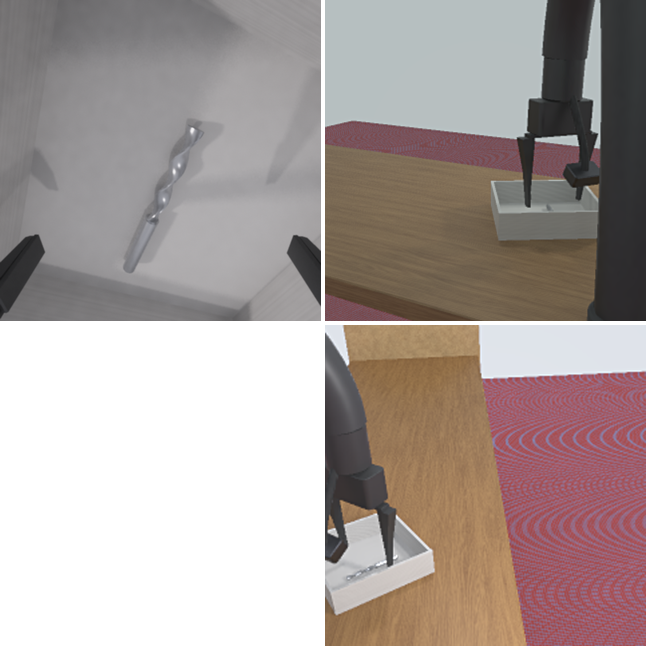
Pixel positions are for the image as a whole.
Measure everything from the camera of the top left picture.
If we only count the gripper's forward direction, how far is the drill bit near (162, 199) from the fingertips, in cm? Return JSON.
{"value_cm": 2.3}
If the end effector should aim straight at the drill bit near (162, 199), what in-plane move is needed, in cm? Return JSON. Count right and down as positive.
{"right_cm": -0.1, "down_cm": -0.6}
